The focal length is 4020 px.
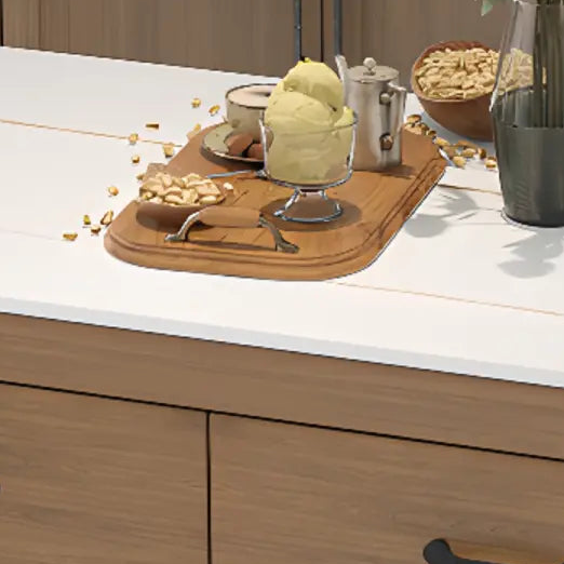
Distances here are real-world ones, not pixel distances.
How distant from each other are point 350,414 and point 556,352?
0.20m

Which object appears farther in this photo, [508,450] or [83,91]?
[83,91]

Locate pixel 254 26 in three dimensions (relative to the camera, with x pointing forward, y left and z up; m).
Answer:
(6.32, 0.04, 0.40)

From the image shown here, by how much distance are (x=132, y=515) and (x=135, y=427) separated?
10 cm

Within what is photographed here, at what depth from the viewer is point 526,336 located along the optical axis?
3.57 metres

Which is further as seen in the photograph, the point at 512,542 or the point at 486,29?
the point at 486,29

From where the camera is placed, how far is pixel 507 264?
3.83 metres

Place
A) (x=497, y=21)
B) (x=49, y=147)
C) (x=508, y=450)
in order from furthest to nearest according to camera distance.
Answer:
(x=497, y=21), (x=49, y=147), (x=508, y=450)

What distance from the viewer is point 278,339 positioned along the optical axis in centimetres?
357

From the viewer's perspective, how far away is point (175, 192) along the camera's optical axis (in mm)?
3893

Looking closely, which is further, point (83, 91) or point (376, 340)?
point (83, 91)

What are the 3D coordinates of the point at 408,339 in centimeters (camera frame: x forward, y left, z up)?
(355, -11, -5)

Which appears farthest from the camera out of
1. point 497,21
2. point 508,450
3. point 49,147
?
point 497,21

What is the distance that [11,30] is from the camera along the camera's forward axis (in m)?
6.53

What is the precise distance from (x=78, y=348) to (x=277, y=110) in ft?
1.26

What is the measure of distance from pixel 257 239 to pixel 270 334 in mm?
299

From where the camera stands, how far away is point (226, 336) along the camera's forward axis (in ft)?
11.8

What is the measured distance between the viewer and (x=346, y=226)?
390 cm

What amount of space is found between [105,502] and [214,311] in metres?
0.23

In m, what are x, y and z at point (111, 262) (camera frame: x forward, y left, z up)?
(3.83, 0.16, 0.02)

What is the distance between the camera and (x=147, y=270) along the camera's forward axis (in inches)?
150

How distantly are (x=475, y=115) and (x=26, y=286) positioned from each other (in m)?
0.73

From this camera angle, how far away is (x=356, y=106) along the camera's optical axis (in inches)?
161
